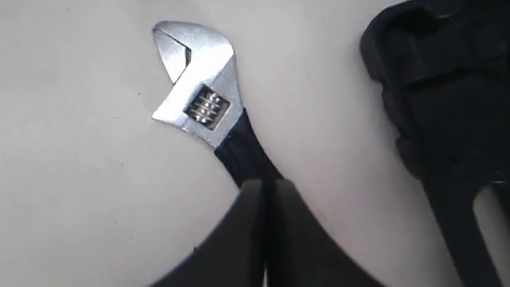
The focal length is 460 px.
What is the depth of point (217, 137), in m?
0.220
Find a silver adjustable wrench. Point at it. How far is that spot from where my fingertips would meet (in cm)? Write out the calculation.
Where the fingertips would meet: at (261, 228), depth ≈ 12.0 cm
Silver adjustable wrench: at (204, 106), depth ≈ 22.1 cm
Forward = object depth − fingertip depth = 22.1 − 12.0 = 10.1 cm
Right of the fingertips ≈ -2.6 cm
Down from the fingertips ≈ -3.0 cm
Total distance = √(forward² + right² + down²) = √(10.1² + (-2.6)² + (-3.0)²) = 10.9 cm
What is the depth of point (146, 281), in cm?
20.9
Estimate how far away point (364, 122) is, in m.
0.227
